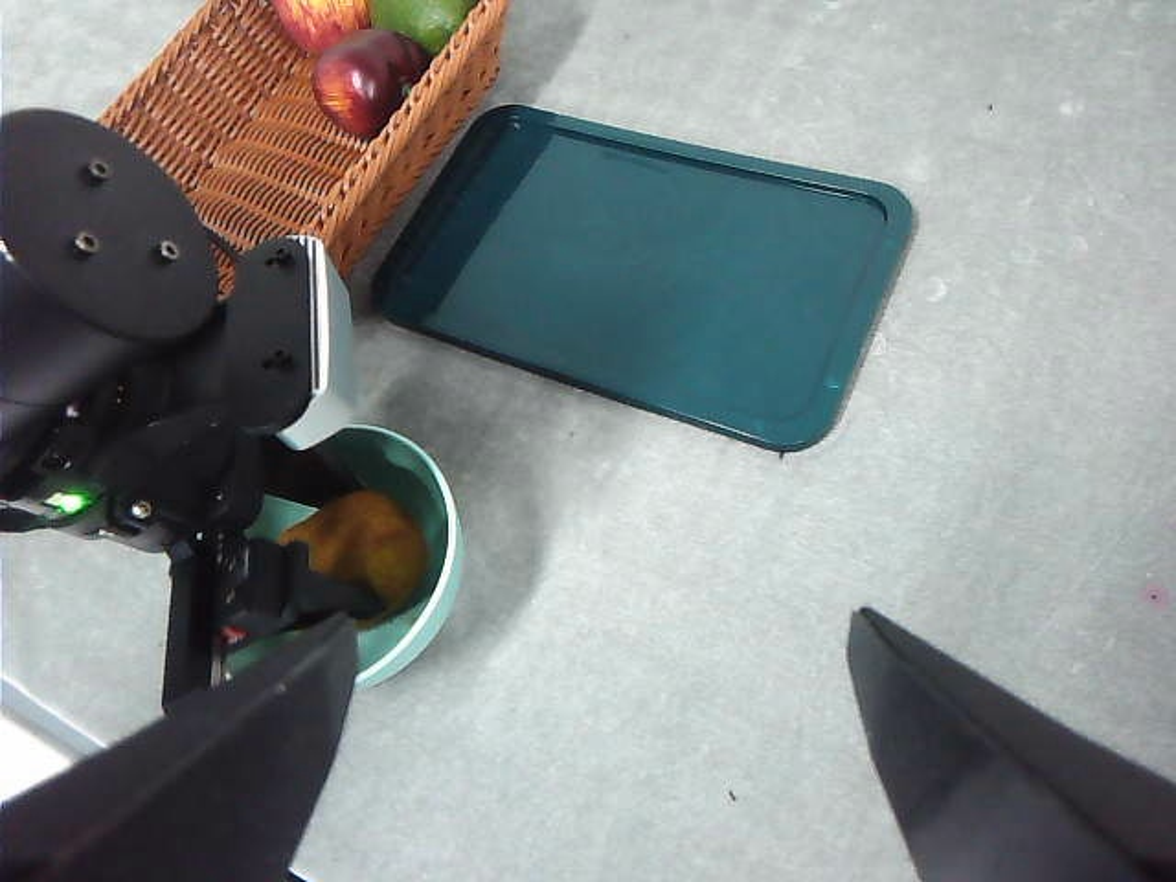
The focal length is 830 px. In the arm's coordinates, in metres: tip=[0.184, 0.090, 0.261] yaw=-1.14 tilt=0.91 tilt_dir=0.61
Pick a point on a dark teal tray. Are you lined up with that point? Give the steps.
Dark teal tray: at (662, 267)
Where the gripper would land if lowered vertically: (734, 811)
Offset right in the image ≈ -0.018 m
Offset up in the image ≈ 0.266 m
Image right, in the arm's axes = (cos(yaw), sin(yaw)) = (cos(-1.14), sin(-1.14)) = (0.418, -0.909)
Image up, in the arm's axes = (-sin(yaw), cos(yaw)) = (0.909, 0.418)
Move = offset right * image right + offset up * image up = -0.018 * (0.418, -0.909) + 0.266 * (0.909, 0.418) = (0.234, 0.128) m
Target = tip + move = (0.184, 0.090) + (0.234, 0.128) = (0.418, 0.218) m
Length of the move = sqrt(0.234^2 + 0.128^2) = 0.267 m
Lined up (within 0.02 m)? 0.267 >= 0.02, so no
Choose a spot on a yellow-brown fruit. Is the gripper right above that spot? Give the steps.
Yellow-brown fruit: at (361, 541)
Where the gripper would land if lowered vertically: (734, 811)
Offset right in the image ≈ -0.145 m
Offset up in the image ≈ 0.101 m
Image right, in the arm's axes = (cos(yaw), sin(yaw)) = (cos(-1.14), sin(-1.14)) = (0.418, -0.909)
Image up, in the arm's axes = (-sin(yaw), cos(yaw)) = (0.909, 0.418)
Move = offset right * image right + offset up * image up = -0.145 * (0.418, -0.909) + 0.101 * (0.909, 0.418) = (0.031, 0.174) m
Target = tip + move = (0.184, 0.090) + (0.031, 0.174) = (0.215, 0.264) m
Length of the move = sqrt(0.031^2 + 0.174^2) = 0.177 m
Lined up (within 0.02 m)? 0.177 >= 0.02, so no
